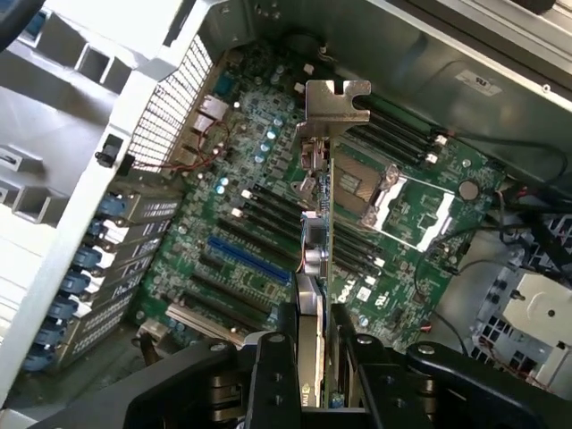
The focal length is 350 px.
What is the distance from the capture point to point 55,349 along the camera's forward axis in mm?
253

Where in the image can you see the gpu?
[317,260]

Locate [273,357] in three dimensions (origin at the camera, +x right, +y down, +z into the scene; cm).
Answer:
(-0.3, 3.8, 9.6)

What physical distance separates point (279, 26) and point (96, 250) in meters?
0.243

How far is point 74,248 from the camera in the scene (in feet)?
0.684

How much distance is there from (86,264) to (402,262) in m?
0.285

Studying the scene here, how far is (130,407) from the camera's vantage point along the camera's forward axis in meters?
0.075

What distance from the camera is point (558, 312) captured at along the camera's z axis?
0.911ft

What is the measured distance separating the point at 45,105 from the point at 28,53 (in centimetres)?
5.7

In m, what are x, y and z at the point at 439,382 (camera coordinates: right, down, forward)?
(0.042, 0.045, 0.096)

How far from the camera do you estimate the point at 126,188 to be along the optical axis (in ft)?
0.818

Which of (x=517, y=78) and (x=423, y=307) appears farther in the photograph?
(x=423, y=307)

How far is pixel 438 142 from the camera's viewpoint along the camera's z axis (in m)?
0.339

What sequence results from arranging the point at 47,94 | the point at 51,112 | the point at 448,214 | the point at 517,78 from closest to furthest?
the point at 517,78 → the point at 448,214 → the point at 47,94 → the point at 51,112

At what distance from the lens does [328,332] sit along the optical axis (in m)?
0.142

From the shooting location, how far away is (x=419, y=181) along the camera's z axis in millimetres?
326

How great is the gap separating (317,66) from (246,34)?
3.59 inches

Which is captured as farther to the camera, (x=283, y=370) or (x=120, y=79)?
(x=120, y=79)
